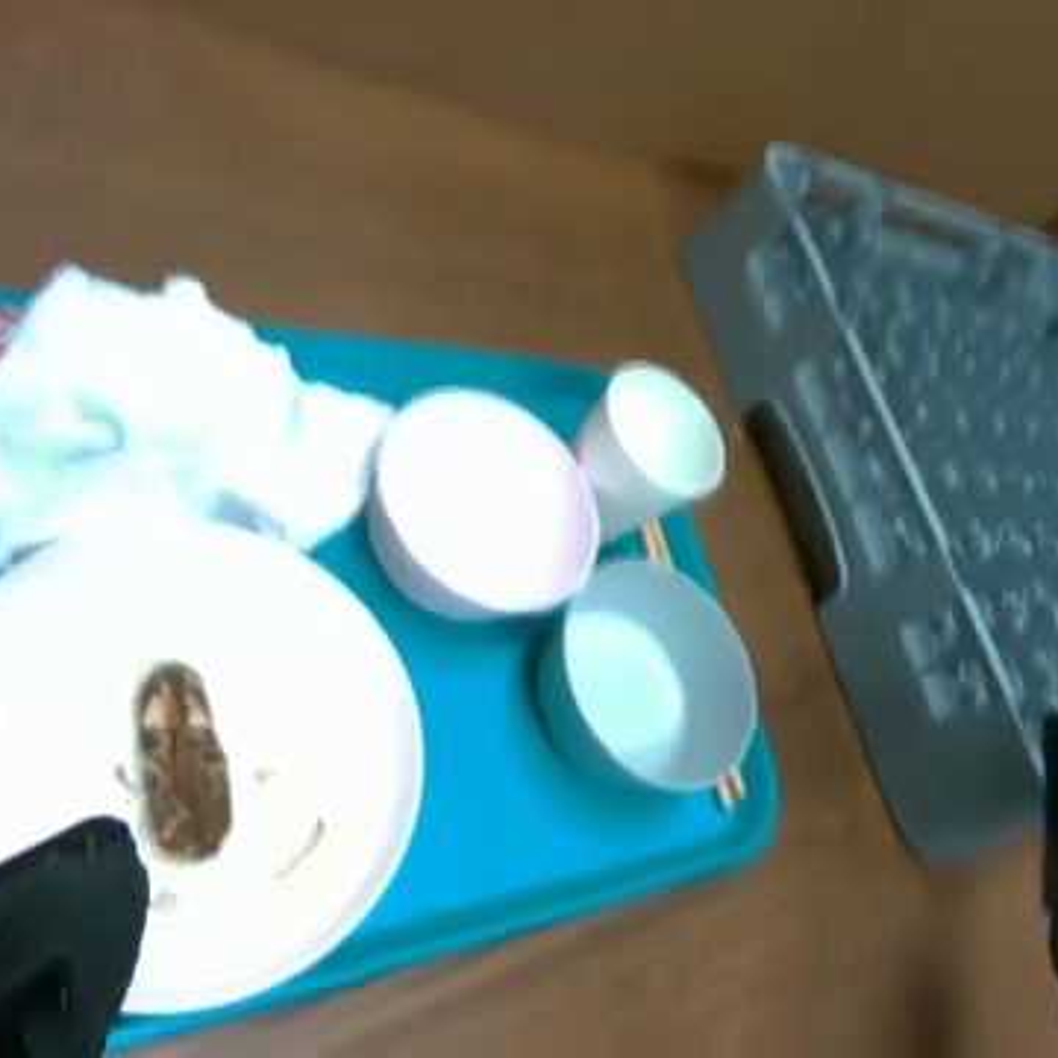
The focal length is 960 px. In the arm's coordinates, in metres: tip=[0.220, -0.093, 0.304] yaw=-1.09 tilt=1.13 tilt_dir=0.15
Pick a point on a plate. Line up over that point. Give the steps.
Plate: pixel (204, 598)
Spot straight below the gripper: (66, 1049)
Error right in the image ~ 0.004 m
Error up in the image ~ 0.163 m
Image right, in the arm's axes = (cos(yaw), sin(yaw)) = (cos(-1.09), sin(-1.09)) = (0.462, -0.887)
Image up, in the arm's axes = (-sin(yaw), cos(yaw)) = (0.887, 0.462)
Move = error right * image right + error up * image up = 0.004 * (0.462, -0.887) + 0.163 * (0.887, 0.462) = (0.146, 0.072) m
Goal = tip + move = (0.220, -0.093) + (0.146, 0.072) = (0.366, -0.021) m
Distance to move = sqrt(0.146**2 + 0.072**2) = 0.163 m
Lined up already (within 0.02 m)? 0.163 >= 0.02, so no
